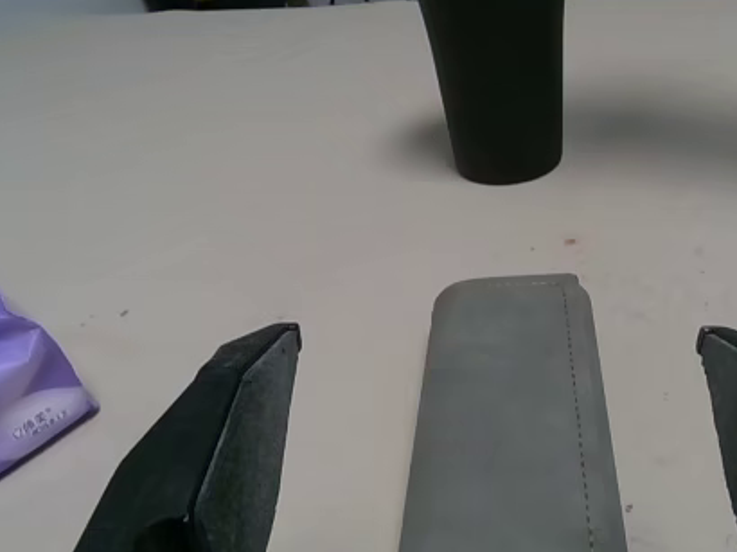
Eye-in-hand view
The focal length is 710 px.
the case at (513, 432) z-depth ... 0.20 m
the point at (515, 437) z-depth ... 0.19 m
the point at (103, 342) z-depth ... 0.33 m
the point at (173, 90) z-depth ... 0.62 m
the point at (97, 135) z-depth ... 0.57 m
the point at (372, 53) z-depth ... 0.61 m
